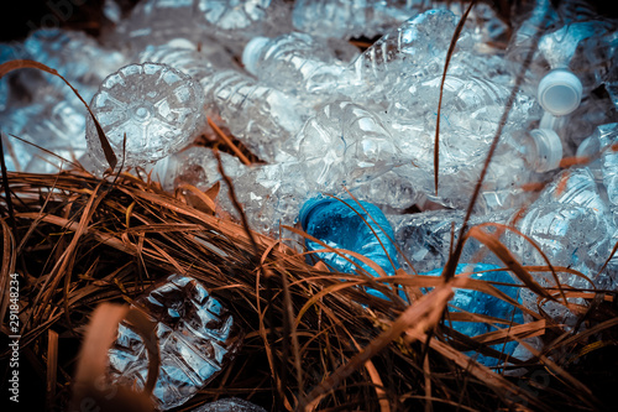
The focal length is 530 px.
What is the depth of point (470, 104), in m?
0.363
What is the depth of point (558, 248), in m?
0.337
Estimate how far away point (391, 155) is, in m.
0.350
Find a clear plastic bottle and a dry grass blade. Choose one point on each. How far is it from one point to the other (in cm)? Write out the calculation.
Clear plastic bottle: at (455, 120), depth: about 36.3 cm
Dry grass blade: at (406, 321), depth: about 24.1 cm
Offset in the image plane: about 12.3 cm
Depth offset = 36.3 - 24.1 = 12.2 cm
Distance = sqrt(offset in the image plane^2 + depth offset^2) = sqrt(12.3^2 + 12.2^2) = 17.3 cm
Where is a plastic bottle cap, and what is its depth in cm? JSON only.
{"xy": [560, 92], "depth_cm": 37.1}
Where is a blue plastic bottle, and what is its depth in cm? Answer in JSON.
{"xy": [485, 306], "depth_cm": 31.1}
